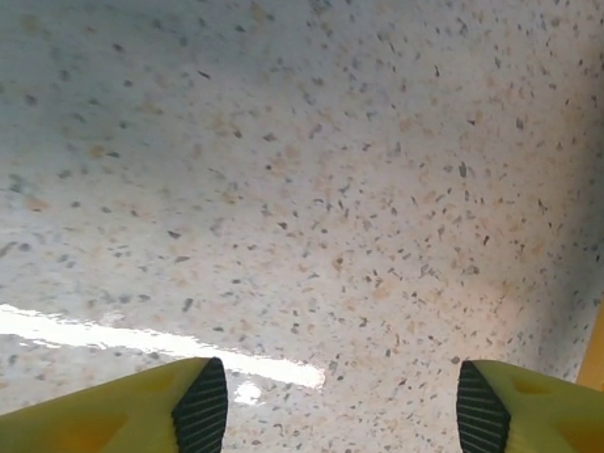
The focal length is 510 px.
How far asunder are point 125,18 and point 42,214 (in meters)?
0.05

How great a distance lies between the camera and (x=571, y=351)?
21.4cm

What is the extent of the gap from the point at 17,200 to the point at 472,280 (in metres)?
0.14

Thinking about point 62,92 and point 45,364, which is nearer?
point 62,92

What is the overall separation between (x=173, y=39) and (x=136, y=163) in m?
0.03

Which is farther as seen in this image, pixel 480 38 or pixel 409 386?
pixel 409 386

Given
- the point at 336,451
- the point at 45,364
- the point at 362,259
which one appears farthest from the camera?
the point at 336,451

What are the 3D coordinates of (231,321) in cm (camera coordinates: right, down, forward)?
(-2.1, 2.9, 15.8)

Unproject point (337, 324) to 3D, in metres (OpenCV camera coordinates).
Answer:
(0.012, 0.032, 0.170)

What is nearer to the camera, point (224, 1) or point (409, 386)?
point (224, 1)

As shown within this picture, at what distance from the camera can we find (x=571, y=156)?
18.1 cm

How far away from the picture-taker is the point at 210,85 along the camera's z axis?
0.438ft

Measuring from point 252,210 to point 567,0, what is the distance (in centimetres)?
12.5

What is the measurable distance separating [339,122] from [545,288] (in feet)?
0.37

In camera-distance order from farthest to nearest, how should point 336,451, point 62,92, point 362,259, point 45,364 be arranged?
point 336,451 → point 362,259 → point 45,364 → point 62,92

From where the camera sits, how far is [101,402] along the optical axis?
0.07m

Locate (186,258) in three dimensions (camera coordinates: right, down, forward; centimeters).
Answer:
(-3.2, 0.9, 14.7)

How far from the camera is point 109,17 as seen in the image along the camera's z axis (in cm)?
12.1

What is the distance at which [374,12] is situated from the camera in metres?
0.14

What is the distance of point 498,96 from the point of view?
0.16 meters

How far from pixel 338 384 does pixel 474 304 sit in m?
0.06

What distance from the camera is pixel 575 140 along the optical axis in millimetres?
179

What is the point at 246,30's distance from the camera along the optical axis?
13.2cm
